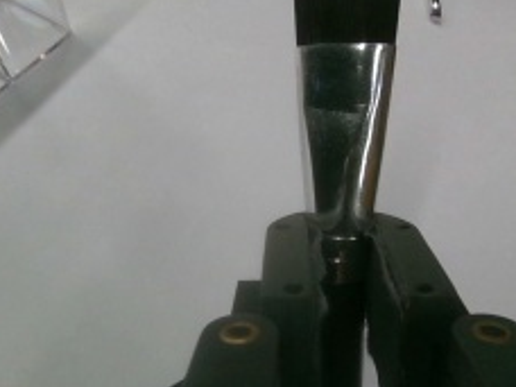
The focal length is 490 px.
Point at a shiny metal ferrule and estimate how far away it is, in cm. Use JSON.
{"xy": [342, 71], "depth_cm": 8.0}
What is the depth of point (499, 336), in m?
0.063
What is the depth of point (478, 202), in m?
0.217
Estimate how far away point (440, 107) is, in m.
0.244
